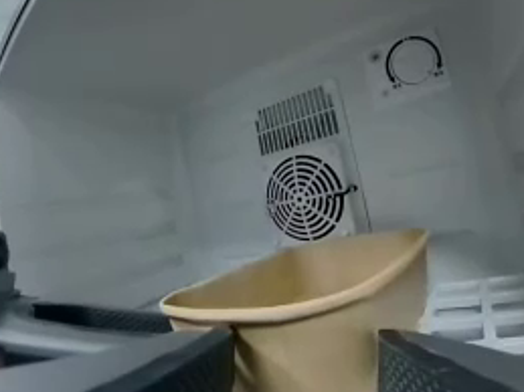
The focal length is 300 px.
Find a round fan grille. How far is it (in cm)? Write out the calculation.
Location: (302, 194)
Edges: (275, 167), (335, 227)
Size in the image = sqrt((335 - 275)**2 + (227 - 167)**2) = 85 px
Real size ~ 8.1 cm
Distance from the camera = focal length * real size / size in the image = 300 * 8.1 / 85 = 28.6 cm
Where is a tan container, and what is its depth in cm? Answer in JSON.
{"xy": [306, 312], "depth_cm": 9.4}
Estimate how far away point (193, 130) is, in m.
0.350
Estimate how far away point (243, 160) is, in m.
0.318
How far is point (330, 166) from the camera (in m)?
0.266
